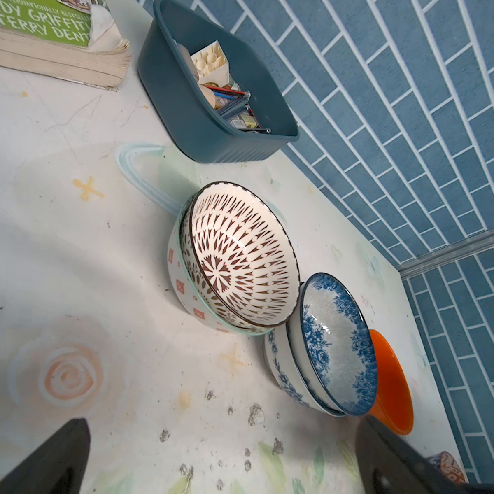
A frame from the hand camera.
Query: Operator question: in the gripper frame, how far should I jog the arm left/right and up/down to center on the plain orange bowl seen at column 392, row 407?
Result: right by 8.0 in, down by 7.9 in
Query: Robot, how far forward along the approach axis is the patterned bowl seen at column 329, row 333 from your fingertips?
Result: 7.1 in
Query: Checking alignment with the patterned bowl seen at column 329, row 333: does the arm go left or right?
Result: right
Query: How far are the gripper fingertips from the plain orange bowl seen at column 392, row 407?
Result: 12.8 in
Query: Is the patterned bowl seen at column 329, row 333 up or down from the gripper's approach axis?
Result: down
